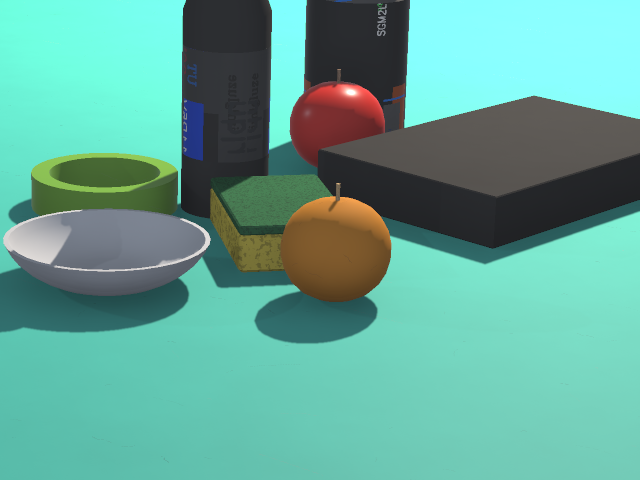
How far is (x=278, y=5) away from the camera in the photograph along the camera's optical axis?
6.771 ft

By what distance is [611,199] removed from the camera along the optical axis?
1.38m

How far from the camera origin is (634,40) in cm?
194.7

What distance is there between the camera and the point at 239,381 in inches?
41.32

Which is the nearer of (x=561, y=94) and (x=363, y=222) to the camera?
(x=363, y=222)

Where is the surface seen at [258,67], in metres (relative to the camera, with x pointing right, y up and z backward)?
(-0.041, 0.115, -1.307)

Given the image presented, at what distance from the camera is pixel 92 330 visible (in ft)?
3.66

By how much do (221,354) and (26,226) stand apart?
0.641ft

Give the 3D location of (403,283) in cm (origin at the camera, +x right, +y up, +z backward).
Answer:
(5.2, -2.7, -121.3)

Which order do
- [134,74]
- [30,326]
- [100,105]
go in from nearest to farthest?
[30,326], [100,105], [134,74]

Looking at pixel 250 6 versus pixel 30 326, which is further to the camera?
pixel 250 6

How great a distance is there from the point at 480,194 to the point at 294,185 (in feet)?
0.41

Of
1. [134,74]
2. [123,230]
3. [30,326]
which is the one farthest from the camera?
[134,74]

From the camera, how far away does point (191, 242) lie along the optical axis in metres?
1.22

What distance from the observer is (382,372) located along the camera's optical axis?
1.07 m

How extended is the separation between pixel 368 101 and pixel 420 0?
0.71 m

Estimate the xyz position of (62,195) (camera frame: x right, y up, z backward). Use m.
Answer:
(-0.171, 0.030, -1.304)

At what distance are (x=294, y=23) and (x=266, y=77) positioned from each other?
0.67 metres

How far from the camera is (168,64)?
177.9 cm

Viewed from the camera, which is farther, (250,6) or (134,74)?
(134,74)

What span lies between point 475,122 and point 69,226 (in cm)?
36.2

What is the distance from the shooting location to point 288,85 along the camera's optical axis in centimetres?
171.4

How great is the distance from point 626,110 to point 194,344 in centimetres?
67.5
